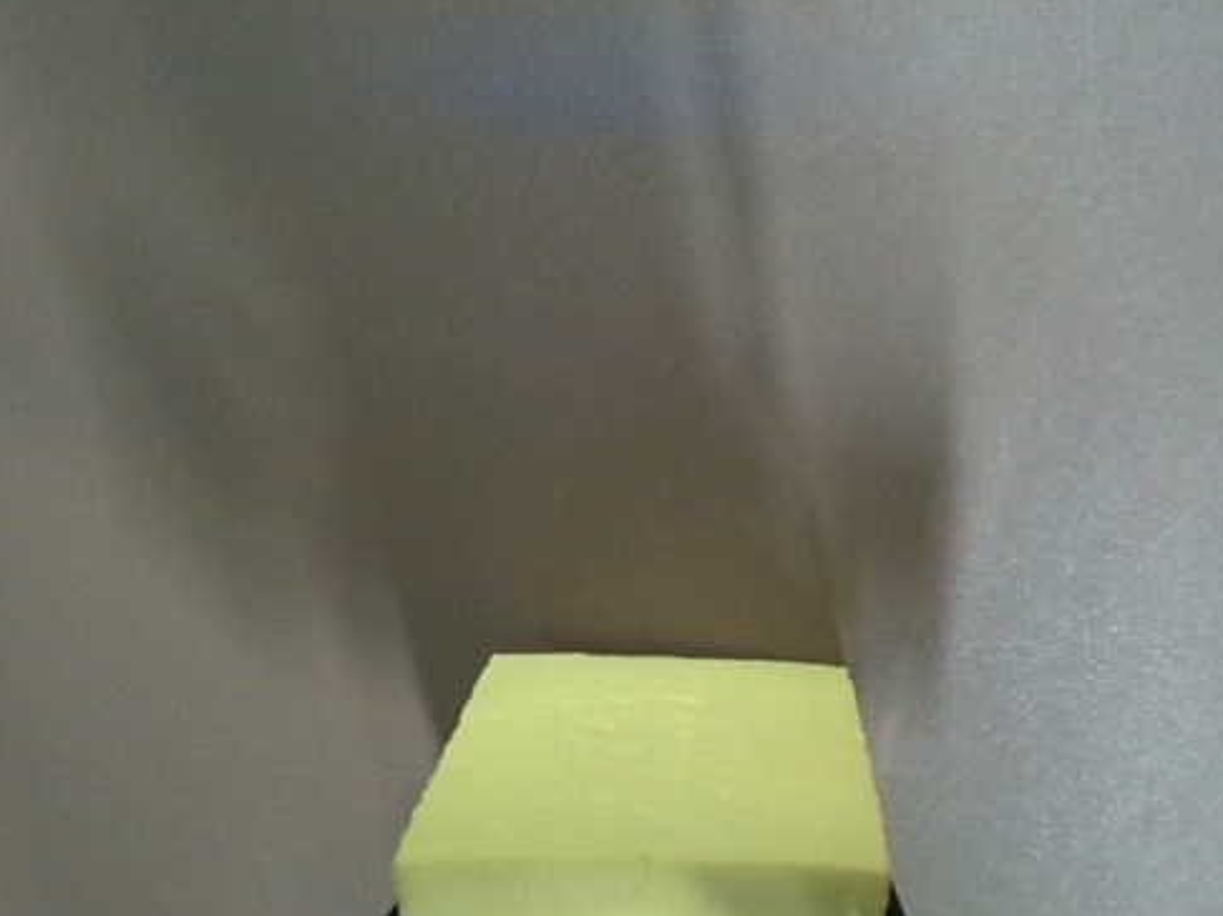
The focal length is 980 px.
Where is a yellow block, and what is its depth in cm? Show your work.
Position in the image: (645, 854)
Endpoints: (398, 898), (887, 898)
Span in pixels = 887 - 398 = 489 px
Physical span ~ 5.9 cm
Depth = focal length * physical span / span in pixels = 980 * 5.9 / 489 = 11.8 cm
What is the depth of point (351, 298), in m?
0.160
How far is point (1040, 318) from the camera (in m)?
0.148
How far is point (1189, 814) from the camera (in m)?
0.169
